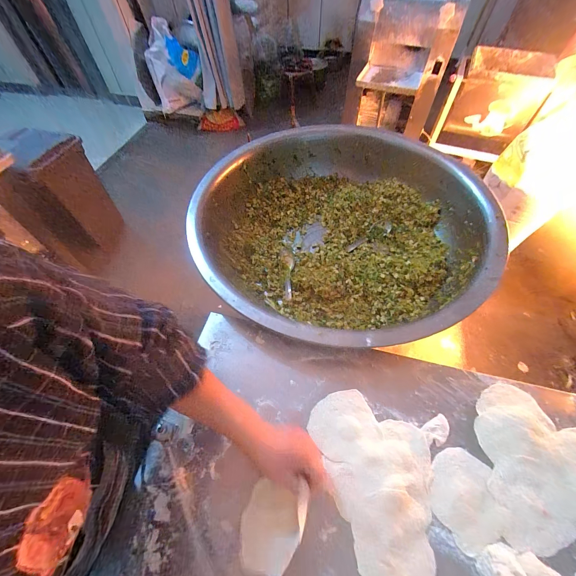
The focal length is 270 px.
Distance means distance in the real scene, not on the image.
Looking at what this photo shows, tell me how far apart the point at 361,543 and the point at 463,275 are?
0.555 m

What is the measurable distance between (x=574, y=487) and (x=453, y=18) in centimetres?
193.6

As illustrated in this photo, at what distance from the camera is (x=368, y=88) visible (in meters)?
1.568

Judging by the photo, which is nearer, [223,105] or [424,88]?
[424,88]

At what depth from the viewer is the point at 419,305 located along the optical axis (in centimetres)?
66.6

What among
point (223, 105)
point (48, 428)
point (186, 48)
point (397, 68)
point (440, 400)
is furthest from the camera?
point (223, 105)

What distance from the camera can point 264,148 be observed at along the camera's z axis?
2.744 feet

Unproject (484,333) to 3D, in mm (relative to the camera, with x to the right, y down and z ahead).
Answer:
(1148, 266, 1585)

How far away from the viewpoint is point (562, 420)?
0.449 m

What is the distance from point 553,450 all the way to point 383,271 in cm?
43.3

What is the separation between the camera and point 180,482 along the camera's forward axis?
0.385 meters

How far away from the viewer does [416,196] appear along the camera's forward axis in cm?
83.2

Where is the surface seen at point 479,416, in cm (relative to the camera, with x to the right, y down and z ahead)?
(31.4, 20.9, 44.6)

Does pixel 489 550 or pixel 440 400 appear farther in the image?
pixel 440 400

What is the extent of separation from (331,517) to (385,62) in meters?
2.188

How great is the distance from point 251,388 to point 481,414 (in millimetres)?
384

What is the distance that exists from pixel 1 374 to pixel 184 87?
2.724 meters

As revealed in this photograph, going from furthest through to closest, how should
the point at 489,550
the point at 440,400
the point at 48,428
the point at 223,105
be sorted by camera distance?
1. the point at 223,105
2. the point at 440,400
3. the point at 489,550
4. the point at 48,428

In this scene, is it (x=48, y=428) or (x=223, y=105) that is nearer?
(x=48, y=428)

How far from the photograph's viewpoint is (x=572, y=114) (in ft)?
4.500

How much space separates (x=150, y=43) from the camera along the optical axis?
80.75 inches

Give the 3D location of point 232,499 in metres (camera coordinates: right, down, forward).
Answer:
(-0.079, 0.305, 0.393)

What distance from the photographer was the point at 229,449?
42.3cm
